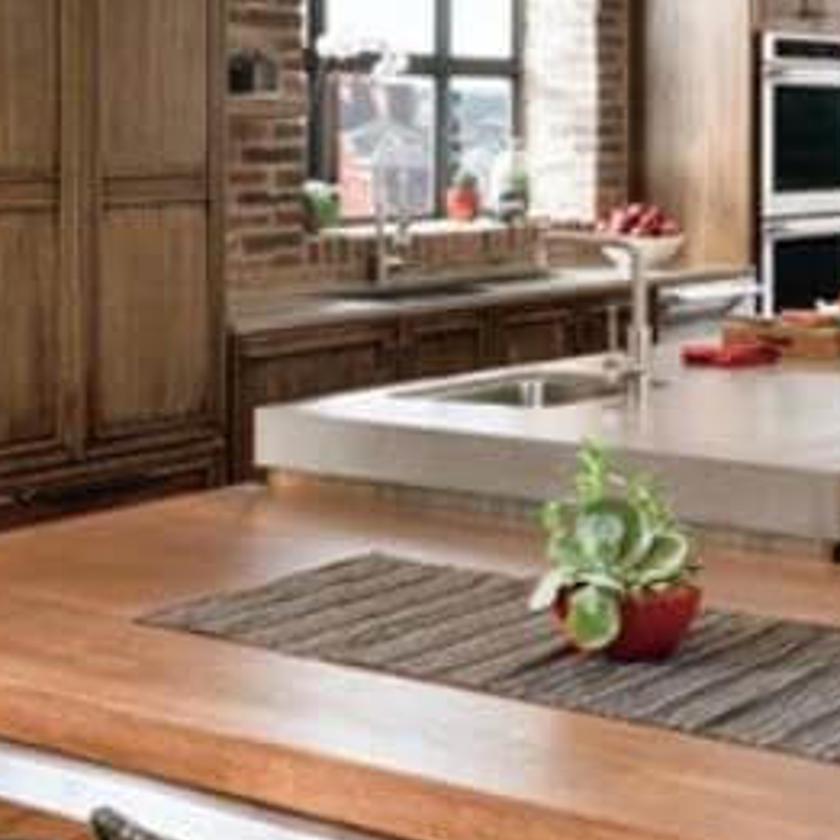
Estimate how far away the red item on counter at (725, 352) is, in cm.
475.8
